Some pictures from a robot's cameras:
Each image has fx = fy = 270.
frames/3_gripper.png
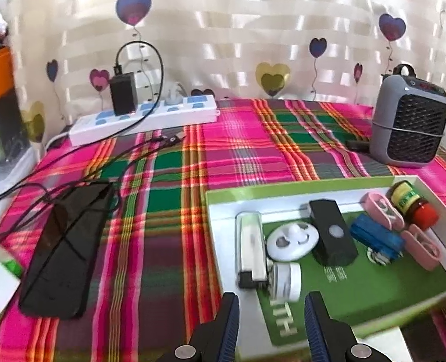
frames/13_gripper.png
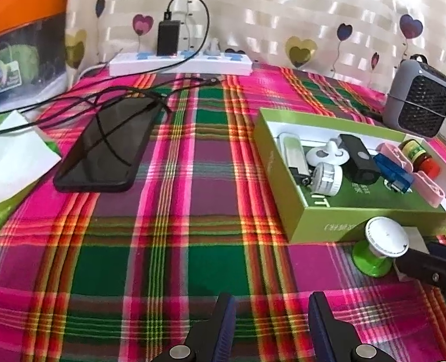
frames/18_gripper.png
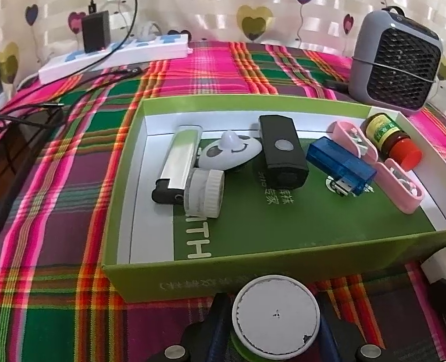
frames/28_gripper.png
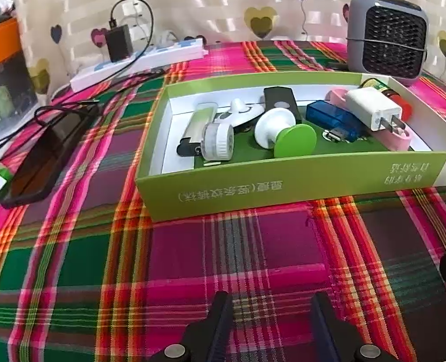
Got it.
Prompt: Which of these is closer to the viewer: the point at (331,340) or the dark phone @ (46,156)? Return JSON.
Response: {"answer": "point at (331,340)"}

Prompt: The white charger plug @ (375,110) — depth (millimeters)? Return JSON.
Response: {"answer_mm": 178}

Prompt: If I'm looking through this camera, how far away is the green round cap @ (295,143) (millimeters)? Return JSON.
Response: {"answer_mm": 170}

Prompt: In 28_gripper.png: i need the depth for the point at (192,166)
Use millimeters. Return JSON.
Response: {"answer_mm": 198}

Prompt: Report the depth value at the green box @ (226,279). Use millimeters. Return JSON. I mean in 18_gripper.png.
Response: {"answer_mm": 110}

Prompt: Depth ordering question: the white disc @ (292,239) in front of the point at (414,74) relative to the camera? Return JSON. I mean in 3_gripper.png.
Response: {"answer": true}

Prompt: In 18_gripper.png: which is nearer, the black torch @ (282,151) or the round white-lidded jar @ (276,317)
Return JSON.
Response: {"answer": "round white-lidded jar"}

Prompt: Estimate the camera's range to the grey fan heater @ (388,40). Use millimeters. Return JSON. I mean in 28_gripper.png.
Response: {"answer_mm": 270}

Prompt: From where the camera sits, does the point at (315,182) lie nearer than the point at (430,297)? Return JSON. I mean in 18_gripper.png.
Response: {"answer": false}

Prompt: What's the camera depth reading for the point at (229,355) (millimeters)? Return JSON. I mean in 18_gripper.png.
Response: {"answer_mm": 102}

